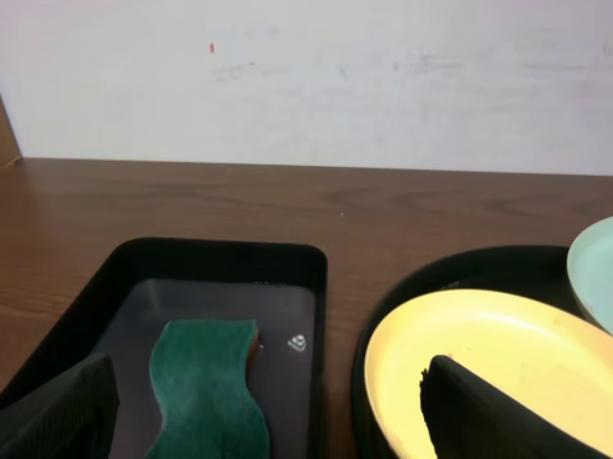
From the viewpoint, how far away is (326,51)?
0.536m

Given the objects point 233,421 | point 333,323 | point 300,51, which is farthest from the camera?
point 300,51

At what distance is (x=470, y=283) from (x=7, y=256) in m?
0.470

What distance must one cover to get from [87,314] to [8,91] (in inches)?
19.40

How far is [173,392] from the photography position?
9.86 inches

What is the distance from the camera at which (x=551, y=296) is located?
37.1cm

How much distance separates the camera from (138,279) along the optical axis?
37.9 centimetres

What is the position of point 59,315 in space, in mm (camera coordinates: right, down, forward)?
(-216, 76, 343)

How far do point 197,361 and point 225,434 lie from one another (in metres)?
0.056

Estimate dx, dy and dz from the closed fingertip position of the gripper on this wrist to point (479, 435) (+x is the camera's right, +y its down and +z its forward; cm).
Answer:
(4.0, 0.3, -1.9)

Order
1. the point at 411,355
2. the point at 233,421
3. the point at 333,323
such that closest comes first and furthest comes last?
the point at 233,421 → the point at 411,355 → the point at 333,323

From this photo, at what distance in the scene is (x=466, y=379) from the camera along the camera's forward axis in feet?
0.272

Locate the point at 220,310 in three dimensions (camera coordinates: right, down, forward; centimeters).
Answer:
(-7.5, 7.0, 35.2)

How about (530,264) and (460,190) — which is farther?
(460,190)

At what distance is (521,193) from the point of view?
0.550 metres

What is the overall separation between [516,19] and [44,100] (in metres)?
0.654

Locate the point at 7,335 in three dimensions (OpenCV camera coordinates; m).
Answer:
(-0.248, 0.088, 0.320)

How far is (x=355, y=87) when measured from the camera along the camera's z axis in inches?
21.95

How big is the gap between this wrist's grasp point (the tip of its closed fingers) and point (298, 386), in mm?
207

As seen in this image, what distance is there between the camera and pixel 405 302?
13.99 inches

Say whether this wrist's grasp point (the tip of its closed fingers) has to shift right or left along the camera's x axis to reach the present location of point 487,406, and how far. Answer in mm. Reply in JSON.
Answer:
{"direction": "right", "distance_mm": 40}

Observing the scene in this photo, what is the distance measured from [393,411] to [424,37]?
0.443 metres

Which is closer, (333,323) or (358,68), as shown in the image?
(333,323)

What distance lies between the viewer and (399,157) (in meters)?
0.606

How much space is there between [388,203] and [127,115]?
0.403m

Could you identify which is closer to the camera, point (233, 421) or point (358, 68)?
point (233, 421)

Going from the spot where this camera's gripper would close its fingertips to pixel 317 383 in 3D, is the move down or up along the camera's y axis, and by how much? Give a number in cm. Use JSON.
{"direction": "down", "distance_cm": 7.0}
